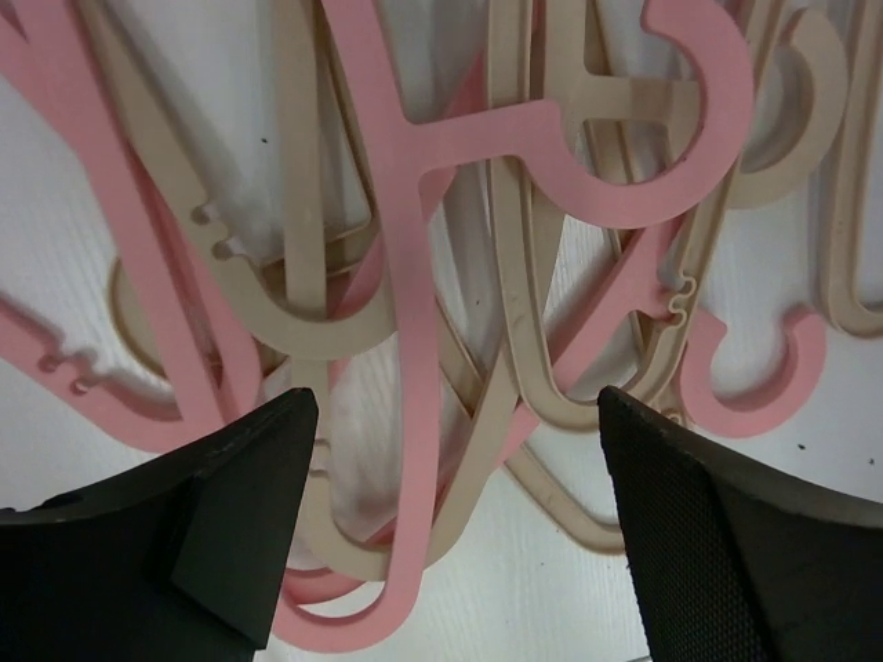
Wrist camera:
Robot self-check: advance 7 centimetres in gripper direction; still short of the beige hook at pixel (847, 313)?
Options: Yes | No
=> Yes
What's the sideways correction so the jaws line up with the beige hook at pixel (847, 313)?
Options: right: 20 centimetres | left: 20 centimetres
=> right: 20 centimetres
